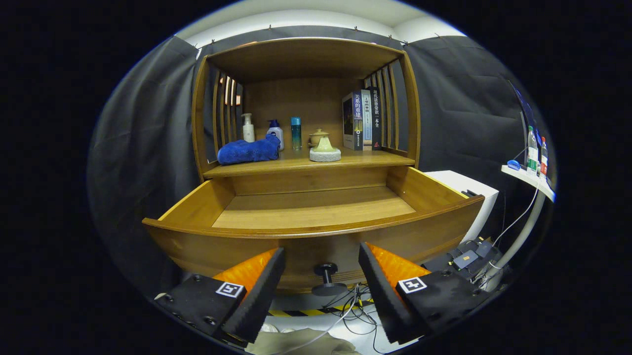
What's the depth to the white box at x=454, y=180 (centimetres)?
Answer: 59.8
I'd like the distance from the camera to the white pump bottle at x=248, y=128. Report lengths in centimetres.
Answer: 55.3
what depth is the countertop at x=345, y=161 at
Report lengths in centimetres.
Answer: 37.1
Between the wooden drawer at x=316, y=212 and the teal bottle at x=296, y=133, what's closest to the camera?
Answer: wooden drawer
camera to the folded blue towel at x=249, y=150 distance pls
Report lengths in centimetres.
Answer: 38.8
